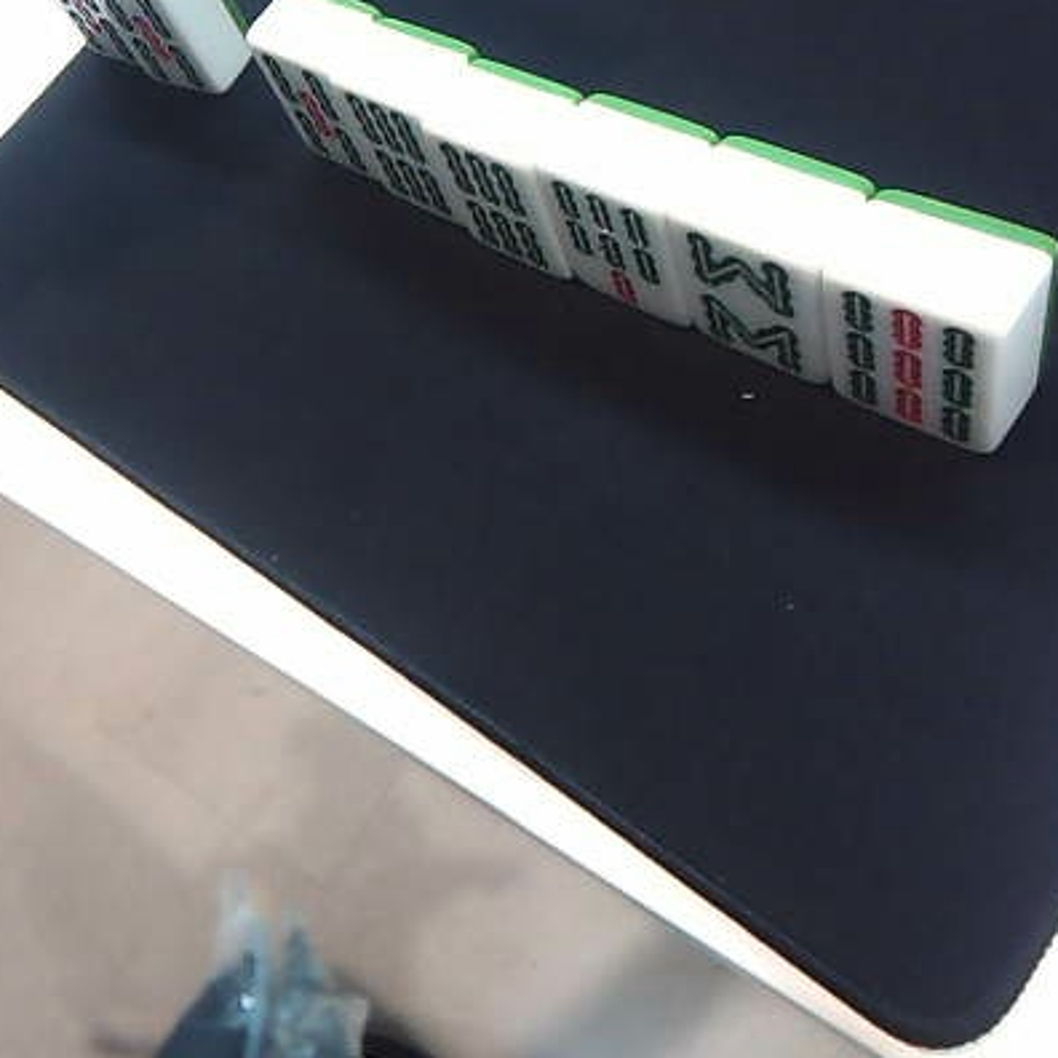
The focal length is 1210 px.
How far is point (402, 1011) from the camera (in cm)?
86.4
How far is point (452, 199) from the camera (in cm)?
29.8
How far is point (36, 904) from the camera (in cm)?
105.4
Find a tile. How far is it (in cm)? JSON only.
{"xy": [939, 289], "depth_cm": 20.7}
